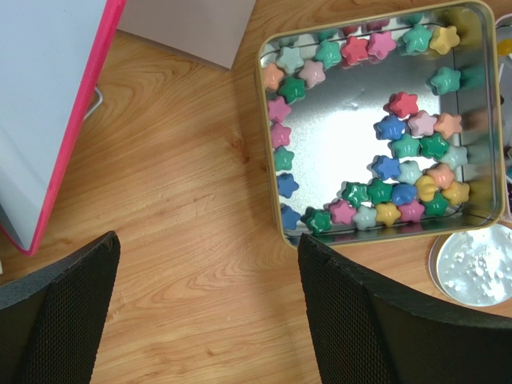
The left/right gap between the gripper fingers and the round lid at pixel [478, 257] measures 10 in to the right.
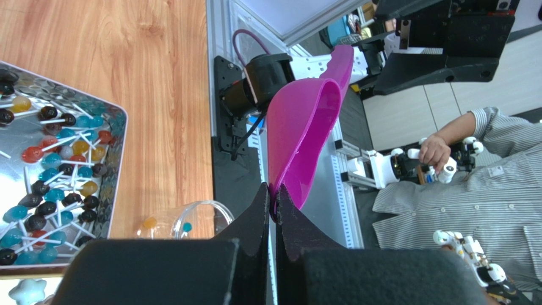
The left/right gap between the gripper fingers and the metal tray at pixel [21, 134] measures 10 in to the left.
